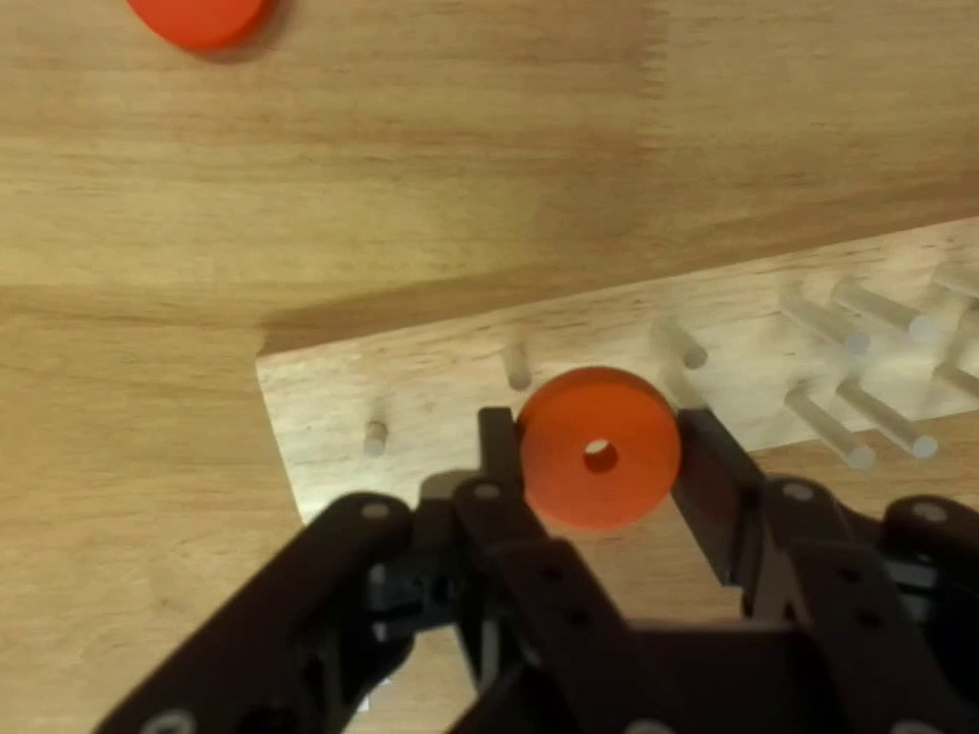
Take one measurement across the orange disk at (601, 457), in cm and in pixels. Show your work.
Physical span ≈ 3.6 cm
Edges: (594, 366), (607, 531)
Span in pixels = sqrt((607 - 594)^2 + (531 - 366)^2) = 166 px
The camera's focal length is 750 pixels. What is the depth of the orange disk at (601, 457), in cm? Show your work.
Distance = focal length * physical span / span in pixels = 750 * 3.6 / 166 = 16.3 cm
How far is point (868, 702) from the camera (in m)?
0.073
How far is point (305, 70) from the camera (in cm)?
18.3
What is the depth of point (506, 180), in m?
0.193
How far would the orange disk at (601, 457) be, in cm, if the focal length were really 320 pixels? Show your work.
Distance = focal length * physical span / span in pixels = 320 * 3.6 / 166 = 6.9 cm
